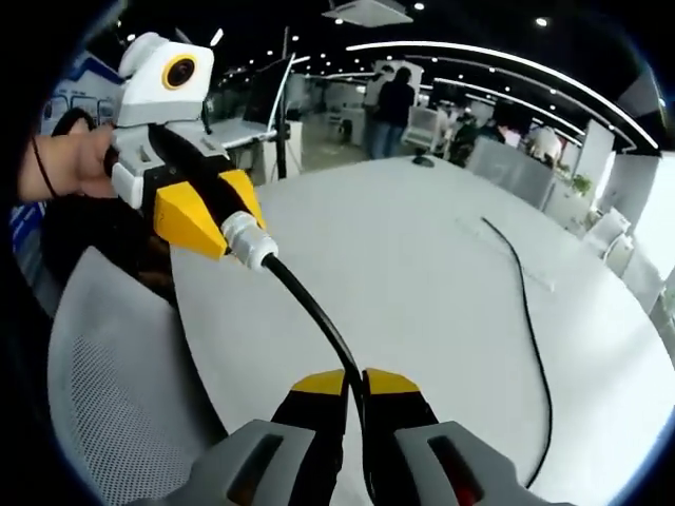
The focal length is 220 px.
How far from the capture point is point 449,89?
8.367 ft

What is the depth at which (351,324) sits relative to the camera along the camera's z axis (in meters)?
0.280

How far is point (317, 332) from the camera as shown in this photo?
0.267 metres

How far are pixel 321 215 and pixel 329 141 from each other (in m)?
4.100

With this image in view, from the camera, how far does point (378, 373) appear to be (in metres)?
0.097

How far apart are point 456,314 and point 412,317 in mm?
71

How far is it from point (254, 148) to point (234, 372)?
214.5 centimetres

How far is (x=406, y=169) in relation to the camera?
794 mm

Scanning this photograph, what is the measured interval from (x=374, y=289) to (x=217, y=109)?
4.558 metres

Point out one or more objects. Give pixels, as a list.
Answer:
- cable [312, 306]

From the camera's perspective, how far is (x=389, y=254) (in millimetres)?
391

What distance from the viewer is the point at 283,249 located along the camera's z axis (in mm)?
382

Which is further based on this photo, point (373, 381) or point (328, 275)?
point (328, 275)

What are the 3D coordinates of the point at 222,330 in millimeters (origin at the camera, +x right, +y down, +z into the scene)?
(-166, 91, 251)

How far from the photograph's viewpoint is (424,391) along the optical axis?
21.2 cm

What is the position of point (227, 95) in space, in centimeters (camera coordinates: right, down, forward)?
(-222.7, -308.0, 281.3)

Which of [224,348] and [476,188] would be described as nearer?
[224,348]
